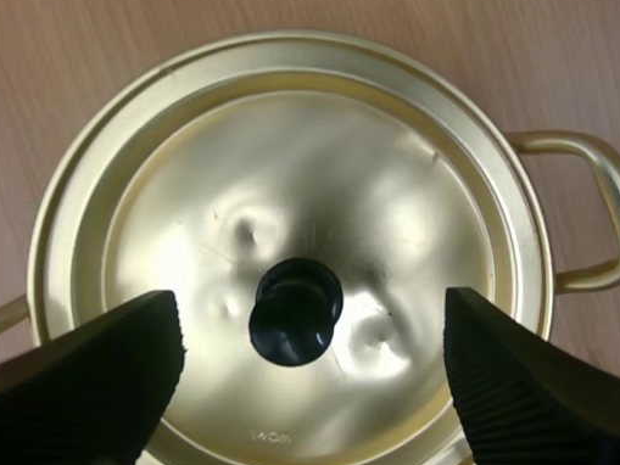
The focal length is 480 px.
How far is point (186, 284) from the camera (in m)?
0.167
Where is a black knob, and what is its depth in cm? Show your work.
Position in the image: (296, 311)
Endpoints: (255, 299), (334, 325)
Apparent span = √((334 - 255)² + (325 - 299)²) = 83 px
Real span ≈ 2.4 cm
Distance from the camera = focal length · real span / apparent span = 480 · 2.4 / 83 = 13.9 cm
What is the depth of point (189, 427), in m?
0.169
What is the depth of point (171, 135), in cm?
16.4
